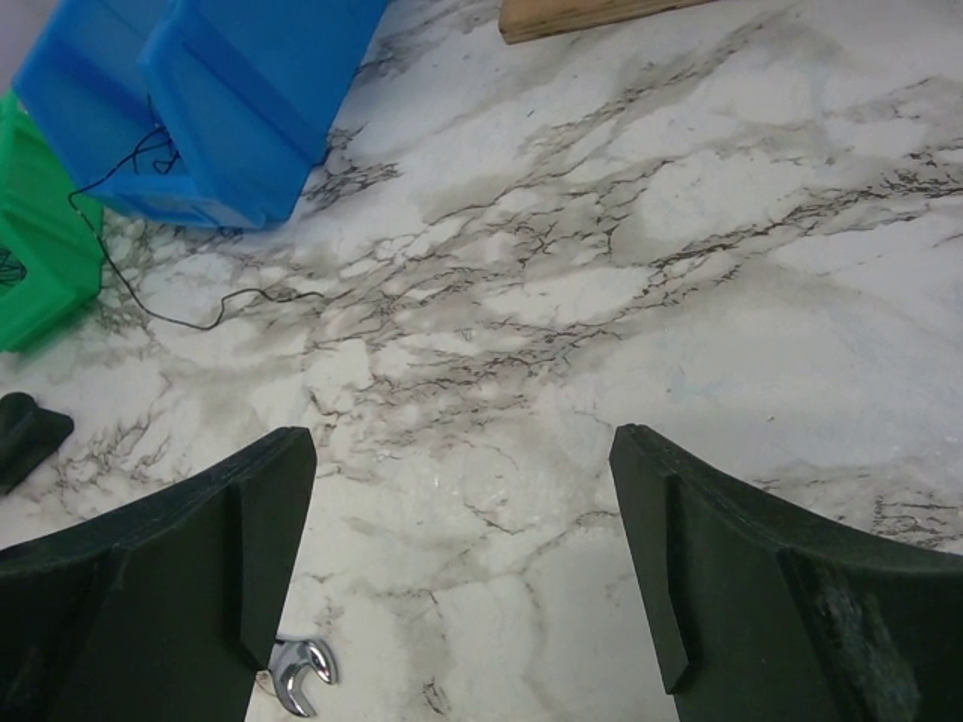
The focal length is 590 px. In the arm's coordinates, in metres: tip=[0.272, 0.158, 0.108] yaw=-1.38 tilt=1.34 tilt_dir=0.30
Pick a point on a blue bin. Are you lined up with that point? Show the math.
Blue bin: pixel (246, 78)
Where the gripper would land if lowered vertically: (580, 508)
Gap right in the picture ≈ -0.142 m
Gap up in the picture ≈ 0.229 m
Picture right, in the arm's axes = (cos(yaw), sin(yaw)) = (cos(-1.38), sin(-1.38)) = (0.190, -0.982)
Picture up, in the arm's axes = (-sin(yaw), cos(yaw)) = (0.982, 0.190)
Move = gap right × picture right + gap up × picture up = -0.142 × (0.190, -0.982) + 0.229 × (0.982, 0.190) = (0.198, 0.183) m
Goal = tip + move = (0.272, 0.158) + (0.198, 0.183) = (0.470, 0.341) m
Distance to move = √(0.198² + 0.183²) = 0.270 m
Lined up (within 0.02 m)? 0.270 ≥ 0.02, so no
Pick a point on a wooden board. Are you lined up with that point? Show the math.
Wooden board: pixel (549, 23)
Where the gripper would land if lowered vertically: (580, 508)
Gap right in the picture ≈ 0.011 m (measured in the arm's xy plane; from this camera angle, the point appears left of the landing spot)
Gap up in the picture ≈ 0.251 m
Picture right, in the arm's axes = (cos(yaw), sin(yaw)) = (cos(-1.38), sin(-1.38)) = (0.190, -0.982)
Picture up, in the arm's axes = (-sin(yaw), cos(yaw)) = (0.982, 0.190)
Move = gap right × picture right + gap up × picture up = 0.011 × (0.190, -0.982) + 0.251 × (0.982, 0.190) = (0.249, 0.037) m
Goal = tip + move = (0.272, 0.158) + (0.249, 0.037) = (0.521, 0.195) m
Distance to move = √(0.249² + 0.037²) = 0.252 m
Lined up (within 0.02 m)? 0.252 ≥ 0.02, so no
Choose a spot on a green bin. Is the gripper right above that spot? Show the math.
Green bin: pixel (51, 256)
Where the gripper would land if lowered vertically: (580, 508)
Gap right in the picture ≈ -0.347 m
Gap up in the picture ≈ 0.198 m
Picture right, in the arm's axes = (cos(yaw), sin(yaw)) = (cos(-1.38), sin(-1.38)) = (0.190, -0.982)
Picture up, in the arm's axes = (-sin(yaw), cos(yaw)) = (0.982, 0.190)
Move = gap right × picture right + gap up × picture up = -0.347 × (0.190, -0.982) + 0.198 × (0.982, 0.190) = (0.129, 0.378) m
Goal = tip + move = (0.272, 0.158) + (0.129, 0.378) = (0.401, 0.536) m
Distance to move = √(0.129² + 0.378²) = 0.399 m
Lined up (within 0.02 m)? 0.399 ≥ 0.02, so no
